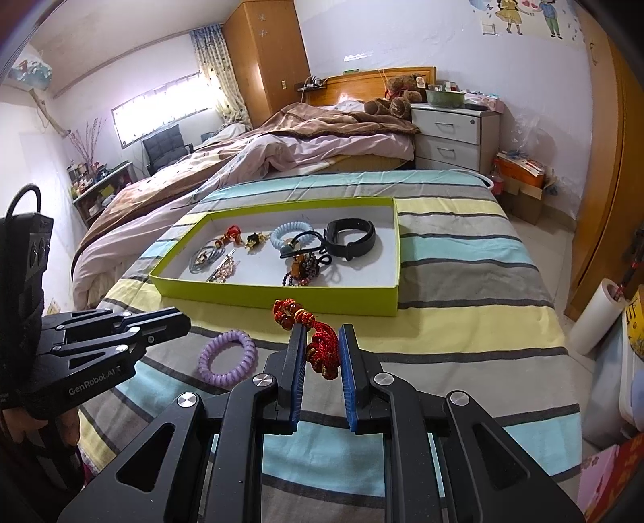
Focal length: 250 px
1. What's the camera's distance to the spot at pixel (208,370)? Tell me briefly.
About 6.9in from the camera.
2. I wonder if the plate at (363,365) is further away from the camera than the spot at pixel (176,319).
This image doesn't seem to have a plate in it.
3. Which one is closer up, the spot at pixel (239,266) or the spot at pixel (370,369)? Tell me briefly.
The spot at pixel (370,369) is the nearer one.
